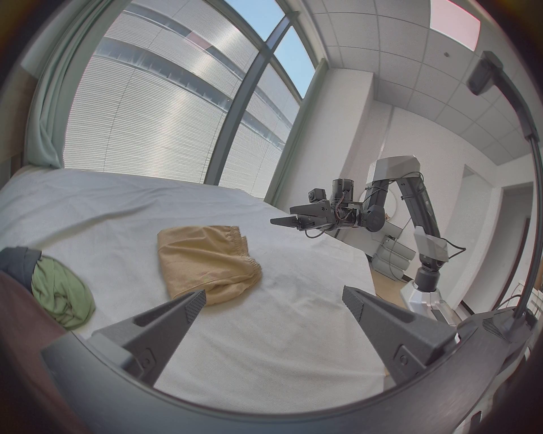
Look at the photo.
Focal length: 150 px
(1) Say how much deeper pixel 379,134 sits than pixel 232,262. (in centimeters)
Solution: 177.9 centimetres
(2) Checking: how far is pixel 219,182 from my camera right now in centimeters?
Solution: 149.1 centimetres
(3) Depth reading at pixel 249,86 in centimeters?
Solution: 114.0 centimetres
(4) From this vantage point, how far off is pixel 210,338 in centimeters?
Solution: 18.3 centimetres
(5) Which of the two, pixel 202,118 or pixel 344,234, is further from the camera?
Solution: pixel 344,234
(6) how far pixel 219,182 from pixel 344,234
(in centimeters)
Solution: 224.9 centimetres
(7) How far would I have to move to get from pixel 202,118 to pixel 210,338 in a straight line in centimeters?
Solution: 148.7 centimetres
